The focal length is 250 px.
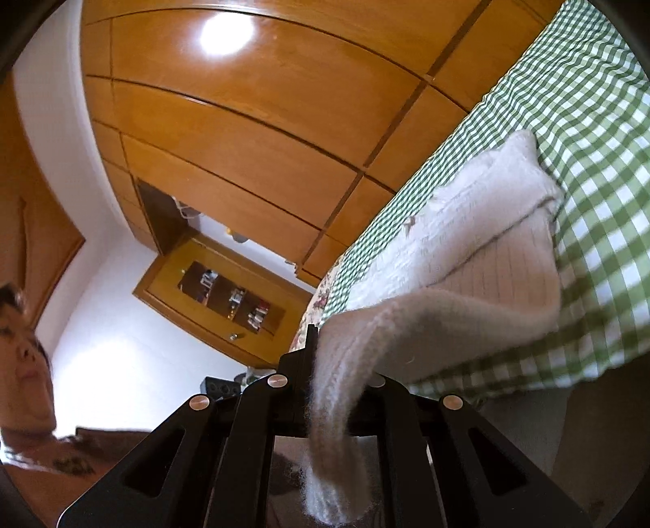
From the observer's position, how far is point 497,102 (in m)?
0.32

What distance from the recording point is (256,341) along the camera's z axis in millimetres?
2464

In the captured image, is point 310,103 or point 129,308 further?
point 129,308

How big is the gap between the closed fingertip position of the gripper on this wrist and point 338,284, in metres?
0.79

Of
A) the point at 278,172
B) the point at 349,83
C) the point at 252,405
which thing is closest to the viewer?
the point at 252,405

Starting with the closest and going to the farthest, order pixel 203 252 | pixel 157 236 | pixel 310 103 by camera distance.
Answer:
pixel 310 103 < pixel 157 236 < pixel 203 252

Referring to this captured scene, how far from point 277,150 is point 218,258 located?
6.817 ft

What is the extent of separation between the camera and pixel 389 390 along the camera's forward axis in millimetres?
75

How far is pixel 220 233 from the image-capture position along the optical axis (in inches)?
99.81

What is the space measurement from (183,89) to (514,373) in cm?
116.2

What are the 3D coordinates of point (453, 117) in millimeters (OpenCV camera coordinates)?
(344, -415, 519)

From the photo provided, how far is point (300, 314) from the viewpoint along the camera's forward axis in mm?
2670

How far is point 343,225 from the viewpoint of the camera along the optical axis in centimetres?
103.4

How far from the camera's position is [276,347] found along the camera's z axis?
8.198ft

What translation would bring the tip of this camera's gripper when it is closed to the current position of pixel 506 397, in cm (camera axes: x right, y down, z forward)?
(17.2, 8.4, 4.1)

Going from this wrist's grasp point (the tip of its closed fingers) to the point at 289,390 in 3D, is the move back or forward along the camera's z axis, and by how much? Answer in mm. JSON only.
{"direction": "back", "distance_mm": 52}

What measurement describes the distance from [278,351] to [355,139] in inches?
88.61

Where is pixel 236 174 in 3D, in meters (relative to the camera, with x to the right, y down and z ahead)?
(-0.381, -0.412, 0.975)

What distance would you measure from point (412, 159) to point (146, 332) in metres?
2.77

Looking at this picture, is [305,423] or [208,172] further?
[208,172]

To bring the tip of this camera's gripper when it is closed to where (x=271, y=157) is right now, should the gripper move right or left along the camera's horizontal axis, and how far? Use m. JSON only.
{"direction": "left", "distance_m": 0.202}

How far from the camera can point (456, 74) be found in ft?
1.35

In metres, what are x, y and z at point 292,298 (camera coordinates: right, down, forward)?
(-0.360, 0.301, 2.699)

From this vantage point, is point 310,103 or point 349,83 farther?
point 310,103

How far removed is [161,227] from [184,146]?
4.977 ft

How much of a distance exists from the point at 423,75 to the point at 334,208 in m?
0.61

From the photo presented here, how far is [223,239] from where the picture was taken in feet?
8.52
